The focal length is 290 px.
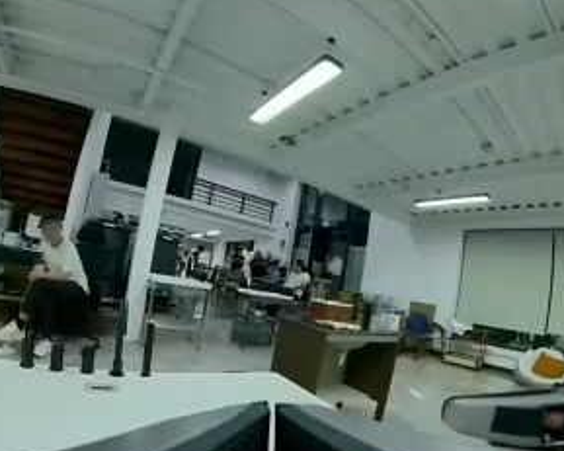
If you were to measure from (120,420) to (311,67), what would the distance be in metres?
2.488

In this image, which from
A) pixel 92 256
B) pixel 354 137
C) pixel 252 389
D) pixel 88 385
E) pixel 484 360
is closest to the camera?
pixel 88 385

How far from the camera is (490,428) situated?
152mm

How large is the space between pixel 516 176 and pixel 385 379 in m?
3.209

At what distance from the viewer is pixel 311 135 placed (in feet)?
12.391

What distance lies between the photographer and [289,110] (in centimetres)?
345.5

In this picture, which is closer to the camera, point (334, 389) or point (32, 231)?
point (334, 389)

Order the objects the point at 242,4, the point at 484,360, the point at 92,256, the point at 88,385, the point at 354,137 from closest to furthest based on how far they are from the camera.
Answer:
the point at 88,385 < the point at 242,4 < the point at 92,256 < the point at 354,137 < the point at 484,360

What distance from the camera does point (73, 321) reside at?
8.324 feet

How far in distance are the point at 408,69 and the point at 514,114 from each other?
4.124ft

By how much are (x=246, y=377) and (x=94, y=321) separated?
2672 mm

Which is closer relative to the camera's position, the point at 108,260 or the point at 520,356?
the point at 108,260

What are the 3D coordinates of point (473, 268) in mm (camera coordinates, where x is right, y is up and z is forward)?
(3706, -762, 5137)

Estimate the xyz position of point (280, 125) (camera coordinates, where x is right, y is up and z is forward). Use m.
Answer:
(-0.021, 1.319, 3.840)

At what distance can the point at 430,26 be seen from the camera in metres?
1.887

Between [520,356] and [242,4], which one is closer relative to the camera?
[242,4]

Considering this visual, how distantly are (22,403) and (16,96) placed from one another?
14.013 ft

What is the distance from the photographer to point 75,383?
29.58 inches

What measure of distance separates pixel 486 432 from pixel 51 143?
5.136 meters

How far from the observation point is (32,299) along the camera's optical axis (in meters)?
2.053

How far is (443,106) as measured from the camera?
276.7 centimetres

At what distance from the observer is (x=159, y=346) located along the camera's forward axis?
311.8cm

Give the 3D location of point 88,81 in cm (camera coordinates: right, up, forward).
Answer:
(-226.2, 177.9, 298.6)
